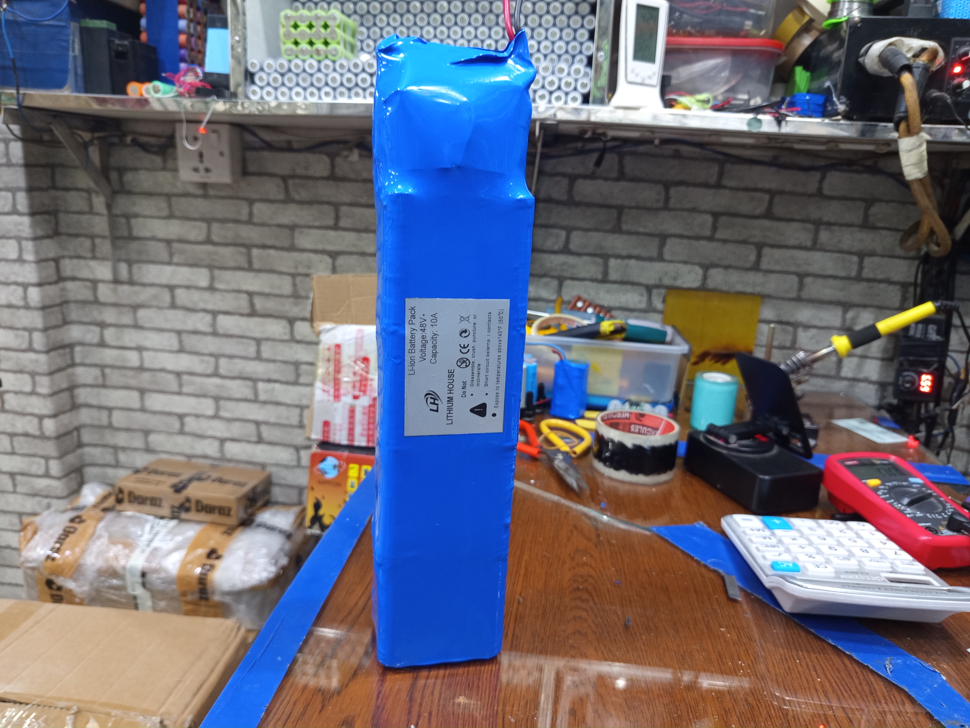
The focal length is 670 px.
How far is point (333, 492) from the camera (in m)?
1.06
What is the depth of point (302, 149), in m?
0.99
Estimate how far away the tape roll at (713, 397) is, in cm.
81.9
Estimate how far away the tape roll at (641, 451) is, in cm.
67.3
